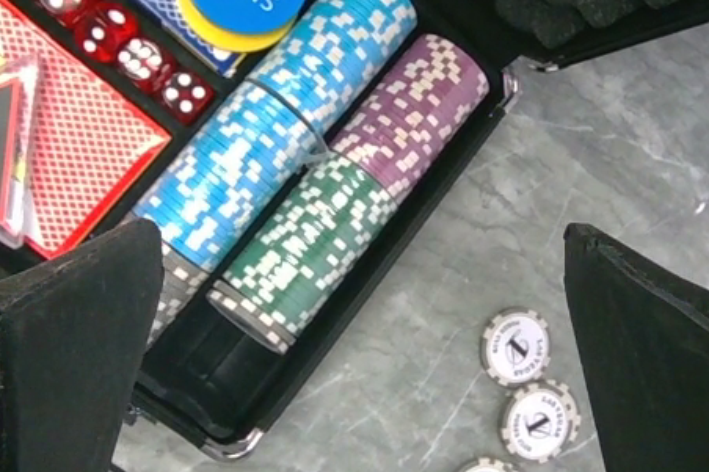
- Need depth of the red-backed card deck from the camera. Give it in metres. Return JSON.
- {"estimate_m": 0.261}
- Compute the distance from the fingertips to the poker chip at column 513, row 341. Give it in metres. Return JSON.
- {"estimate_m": 0.217}
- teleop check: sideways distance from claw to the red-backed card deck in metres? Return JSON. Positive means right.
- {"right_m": -0.105}
